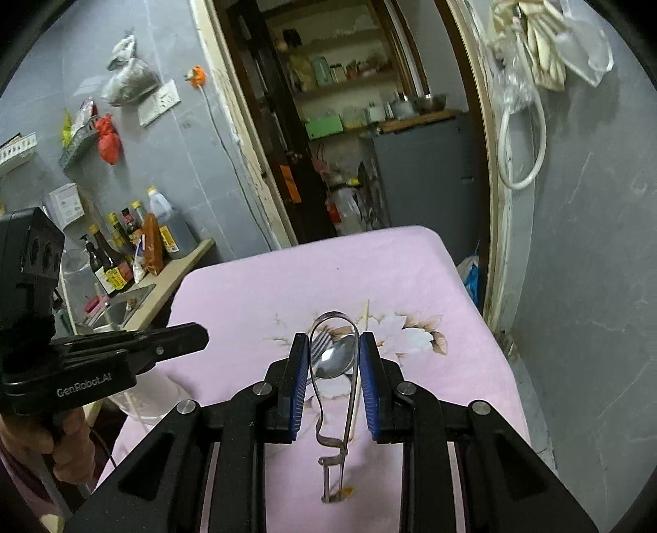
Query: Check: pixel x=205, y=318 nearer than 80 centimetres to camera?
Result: yes
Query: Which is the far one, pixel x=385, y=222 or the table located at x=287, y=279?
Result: pixel x=385, y=222
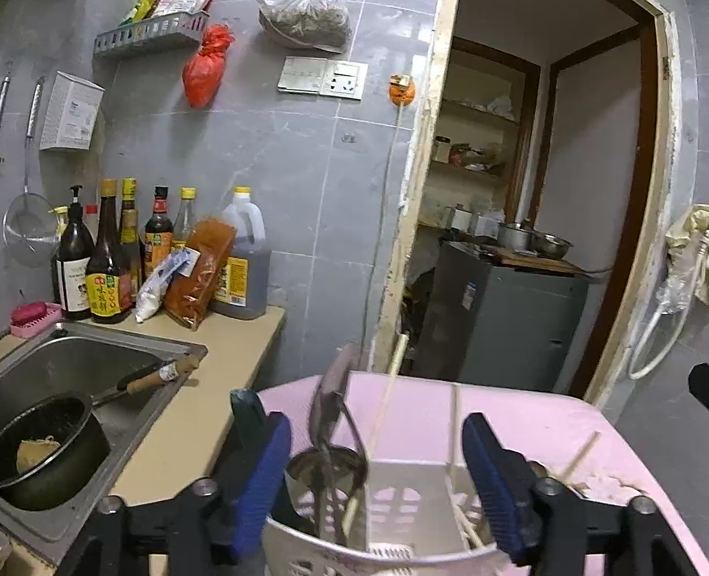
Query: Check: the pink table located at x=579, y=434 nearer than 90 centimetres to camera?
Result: yes
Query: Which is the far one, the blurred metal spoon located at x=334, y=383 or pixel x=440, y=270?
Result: pixel x=440, y=270
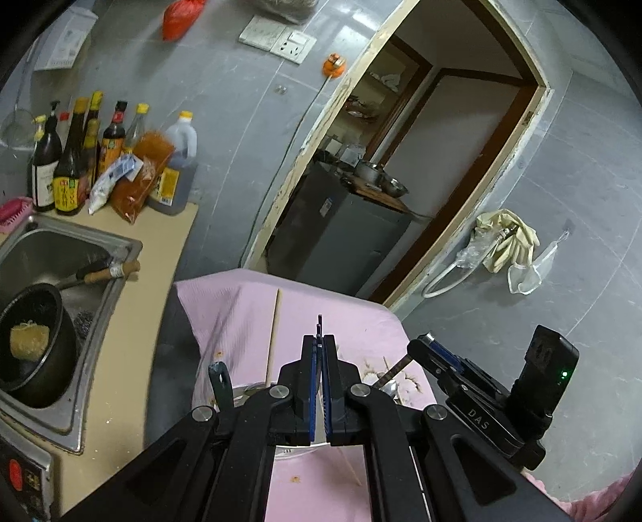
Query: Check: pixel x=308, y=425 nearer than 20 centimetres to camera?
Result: yes
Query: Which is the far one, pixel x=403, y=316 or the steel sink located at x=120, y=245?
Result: pixel x=403, y=316
